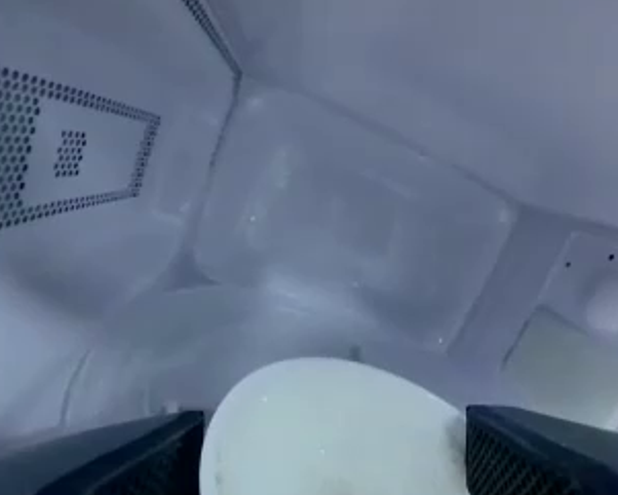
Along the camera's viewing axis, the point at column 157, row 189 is 18.1 cm out.
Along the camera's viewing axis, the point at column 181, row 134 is 17.9 cm out.
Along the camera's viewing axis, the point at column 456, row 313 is 27.9 cm out.
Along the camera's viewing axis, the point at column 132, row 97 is 13.0 cm out.
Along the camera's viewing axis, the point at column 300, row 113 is 23.5 cm out.
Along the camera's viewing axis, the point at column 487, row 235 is 26.1 cm out.
